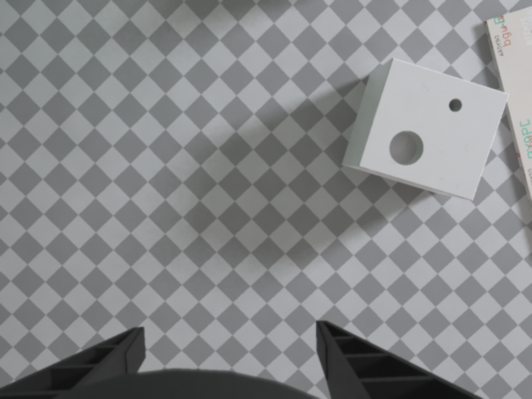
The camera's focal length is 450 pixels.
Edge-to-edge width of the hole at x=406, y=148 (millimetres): 18 mm
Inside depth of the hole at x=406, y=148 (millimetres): 11 mm
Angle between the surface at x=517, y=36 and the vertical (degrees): 90 deg
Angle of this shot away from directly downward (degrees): 6 deg
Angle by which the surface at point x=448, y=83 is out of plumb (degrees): 90 deg
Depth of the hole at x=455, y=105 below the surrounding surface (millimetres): 10 mm
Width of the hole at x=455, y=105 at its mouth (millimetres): 7 mm
